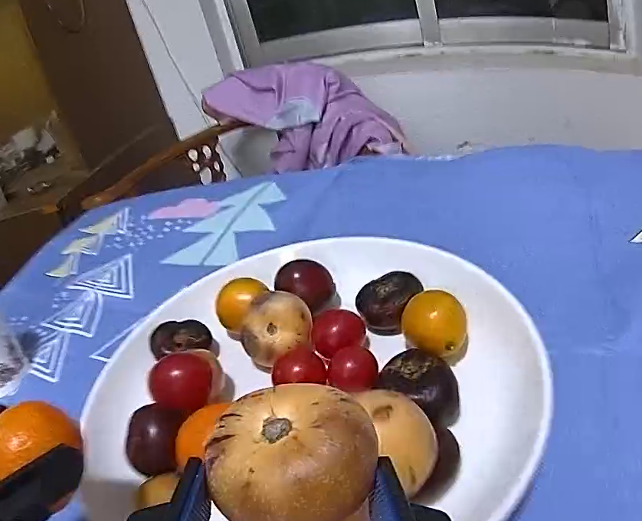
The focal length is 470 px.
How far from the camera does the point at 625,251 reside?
314 millimetres

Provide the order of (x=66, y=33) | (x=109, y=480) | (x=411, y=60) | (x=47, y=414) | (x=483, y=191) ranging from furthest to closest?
(x=411, y=60), (x=66, y=33), (x=483, y=191), (x=109, y=480), (x=47, y=414)

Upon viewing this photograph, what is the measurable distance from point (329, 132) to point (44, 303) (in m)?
0.68

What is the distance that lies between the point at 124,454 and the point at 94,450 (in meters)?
0.02

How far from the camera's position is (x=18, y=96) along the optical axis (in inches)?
41.44

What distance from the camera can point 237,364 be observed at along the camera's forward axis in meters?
0.29

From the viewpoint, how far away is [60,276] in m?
0.48

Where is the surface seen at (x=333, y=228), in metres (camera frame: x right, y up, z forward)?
(0.011, 0.028, 0.409)

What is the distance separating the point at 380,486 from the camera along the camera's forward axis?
0.336ft

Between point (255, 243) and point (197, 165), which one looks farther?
point (197, 165)

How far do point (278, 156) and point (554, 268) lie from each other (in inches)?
34.04

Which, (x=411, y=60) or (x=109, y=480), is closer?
(x=109, y=480)

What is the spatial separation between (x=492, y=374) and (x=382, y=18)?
128.0 cm

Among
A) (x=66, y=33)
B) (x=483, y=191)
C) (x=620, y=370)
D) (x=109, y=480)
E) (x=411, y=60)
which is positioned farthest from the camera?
(x=411, y=60)

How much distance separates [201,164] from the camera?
1.14 metres

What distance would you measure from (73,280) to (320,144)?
65.4 centimetres

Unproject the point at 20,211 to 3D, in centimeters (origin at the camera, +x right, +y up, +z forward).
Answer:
(-74.9, 15.9, 102.1)

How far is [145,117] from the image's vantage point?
1.30 metres

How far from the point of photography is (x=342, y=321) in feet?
0.88

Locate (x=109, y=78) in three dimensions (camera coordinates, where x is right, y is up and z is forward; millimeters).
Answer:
(-563, 527, 1147)

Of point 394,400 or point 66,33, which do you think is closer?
point 394,400

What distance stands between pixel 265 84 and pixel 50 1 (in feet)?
1.97

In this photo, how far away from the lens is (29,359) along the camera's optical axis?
36.7 centimetres
